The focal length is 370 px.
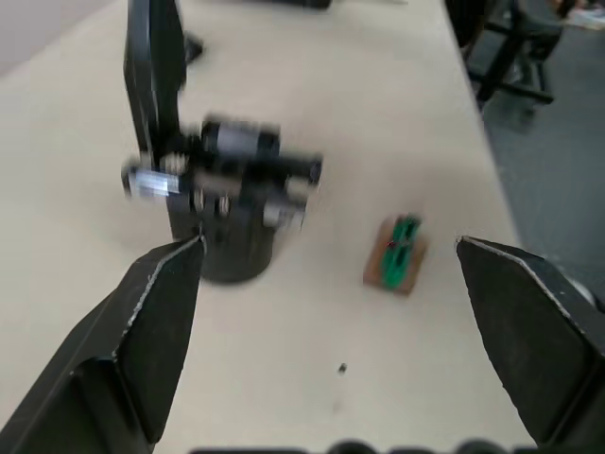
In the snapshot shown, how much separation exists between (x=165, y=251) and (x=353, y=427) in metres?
0.115

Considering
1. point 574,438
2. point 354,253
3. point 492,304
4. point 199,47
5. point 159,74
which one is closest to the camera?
point 574,438

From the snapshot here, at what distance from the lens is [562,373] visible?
0.062 meters

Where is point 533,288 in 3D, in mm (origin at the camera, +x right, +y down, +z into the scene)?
(45, 13, 70)

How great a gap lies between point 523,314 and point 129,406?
7.5 centimetres

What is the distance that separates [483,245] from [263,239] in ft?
0.341

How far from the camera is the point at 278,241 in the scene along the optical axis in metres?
0.209

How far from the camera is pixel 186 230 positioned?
167 mm

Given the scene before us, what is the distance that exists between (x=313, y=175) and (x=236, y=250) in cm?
4.8

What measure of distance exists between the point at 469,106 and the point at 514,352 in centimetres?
31.6

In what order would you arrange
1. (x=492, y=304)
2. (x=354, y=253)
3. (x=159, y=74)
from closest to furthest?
(x=492, y=304) < (x=159, y=74) < (x=354, y=253)

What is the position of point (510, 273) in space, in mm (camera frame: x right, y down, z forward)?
(45, 11, 77)

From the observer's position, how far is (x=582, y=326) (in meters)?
0.060

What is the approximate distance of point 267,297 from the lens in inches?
7.32

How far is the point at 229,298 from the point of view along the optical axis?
7.18 inches

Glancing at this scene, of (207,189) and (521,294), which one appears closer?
(521,294)

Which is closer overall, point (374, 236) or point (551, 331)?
point (551, 331)

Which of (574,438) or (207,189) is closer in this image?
(574,438)

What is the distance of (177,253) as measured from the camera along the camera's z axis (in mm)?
83

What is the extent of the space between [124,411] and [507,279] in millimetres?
78

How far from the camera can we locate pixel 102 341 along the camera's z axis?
0.059 m

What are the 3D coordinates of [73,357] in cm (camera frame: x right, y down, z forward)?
(-3.5, 2.1, 5.7)

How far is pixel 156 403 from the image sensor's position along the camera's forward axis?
68 mm
